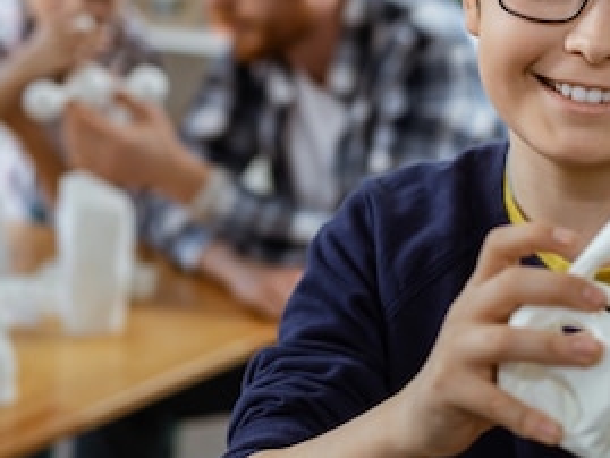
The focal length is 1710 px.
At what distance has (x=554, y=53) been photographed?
86 centimetres

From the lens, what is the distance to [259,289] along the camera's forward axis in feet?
6.82

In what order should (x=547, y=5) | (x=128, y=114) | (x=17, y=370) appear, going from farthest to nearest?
(x=128, y=114), (x=17, y=370), (x=547, y=5)

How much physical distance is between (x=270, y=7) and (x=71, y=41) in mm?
269

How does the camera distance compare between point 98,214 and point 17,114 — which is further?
point 17,114

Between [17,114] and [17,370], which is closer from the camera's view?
[17,370]

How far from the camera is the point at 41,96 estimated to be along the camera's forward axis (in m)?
2.11

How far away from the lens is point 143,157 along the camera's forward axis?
2.11 meters

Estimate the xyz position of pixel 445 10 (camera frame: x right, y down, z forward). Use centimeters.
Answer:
(19, -30, 231)

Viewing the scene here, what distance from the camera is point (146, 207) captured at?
227 cm

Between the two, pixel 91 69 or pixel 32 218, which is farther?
pixel 32 218

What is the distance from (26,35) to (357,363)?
5.47 ft

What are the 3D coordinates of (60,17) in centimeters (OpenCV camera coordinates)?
(-33, -29, 230)

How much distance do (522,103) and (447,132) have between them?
1.30 metres

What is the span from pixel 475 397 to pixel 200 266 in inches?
57.0

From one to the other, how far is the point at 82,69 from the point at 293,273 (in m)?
0.38

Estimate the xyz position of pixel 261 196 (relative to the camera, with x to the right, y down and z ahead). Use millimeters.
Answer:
(-55, -42, 2192)

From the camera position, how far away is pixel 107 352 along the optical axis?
6.23 ft

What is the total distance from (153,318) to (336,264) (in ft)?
3.49

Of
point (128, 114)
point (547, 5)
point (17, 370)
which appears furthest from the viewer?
point (128, 114)

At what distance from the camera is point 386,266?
970 millimetres

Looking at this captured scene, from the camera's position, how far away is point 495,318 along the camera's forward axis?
74 centimetres

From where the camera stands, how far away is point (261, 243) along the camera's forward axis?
85.8 inches
